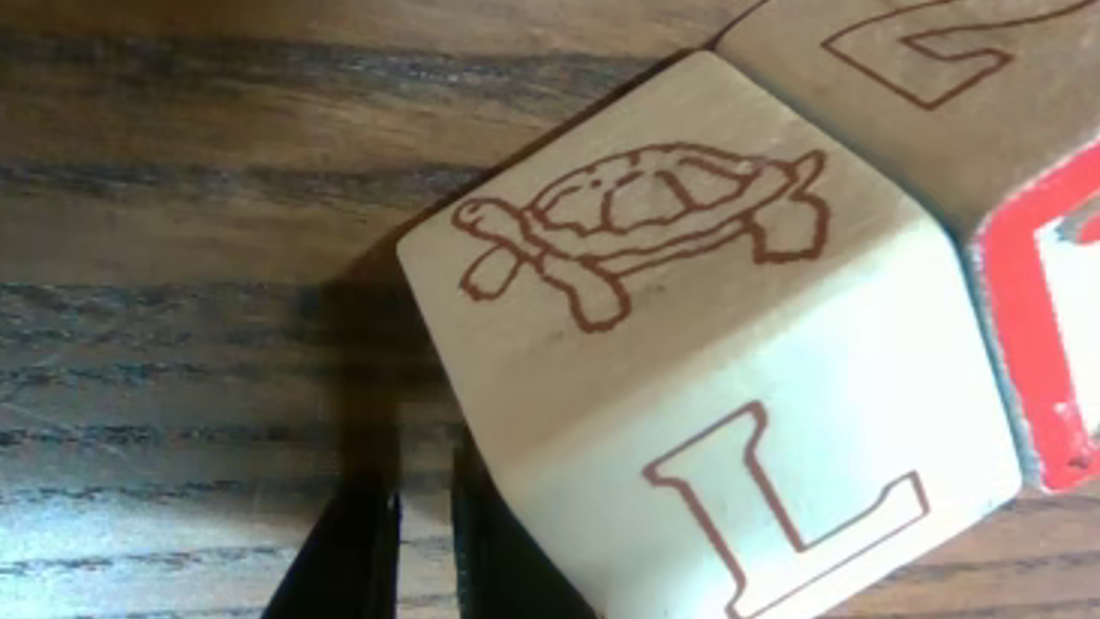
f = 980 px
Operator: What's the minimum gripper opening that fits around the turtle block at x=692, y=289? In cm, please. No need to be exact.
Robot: 3 centimetres
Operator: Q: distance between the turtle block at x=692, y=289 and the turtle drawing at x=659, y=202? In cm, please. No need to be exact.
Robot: 1 centimetre
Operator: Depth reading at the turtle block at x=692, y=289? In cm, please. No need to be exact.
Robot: 6 centimetres
